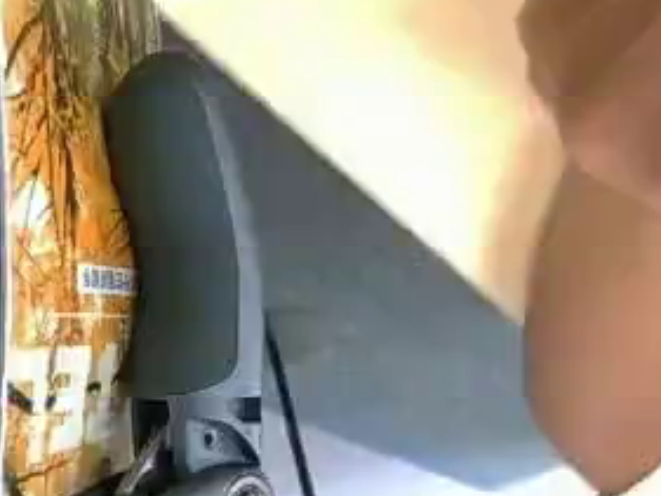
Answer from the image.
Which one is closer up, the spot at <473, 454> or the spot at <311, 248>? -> The spot at <311, 248>
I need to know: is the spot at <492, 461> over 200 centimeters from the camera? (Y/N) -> Y
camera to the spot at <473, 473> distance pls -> 378 centimeters
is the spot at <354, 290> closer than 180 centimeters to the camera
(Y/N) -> N
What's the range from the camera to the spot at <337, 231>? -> 199 centimeters
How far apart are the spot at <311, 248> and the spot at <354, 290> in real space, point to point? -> 24 centimeters
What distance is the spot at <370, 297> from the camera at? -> 229 centimeters
